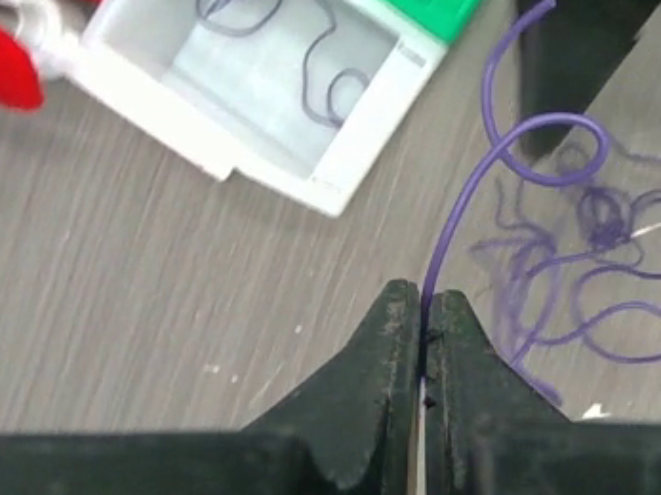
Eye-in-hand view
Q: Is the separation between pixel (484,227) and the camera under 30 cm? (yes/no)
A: no
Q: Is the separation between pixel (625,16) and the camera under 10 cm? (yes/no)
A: no
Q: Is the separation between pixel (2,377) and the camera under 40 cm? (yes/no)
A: no
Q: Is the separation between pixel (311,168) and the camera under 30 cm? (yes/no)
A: no
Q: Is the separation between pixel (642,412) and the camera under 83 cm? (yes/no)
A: yes
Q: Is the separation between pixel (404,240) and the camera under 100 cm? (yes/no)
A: yes
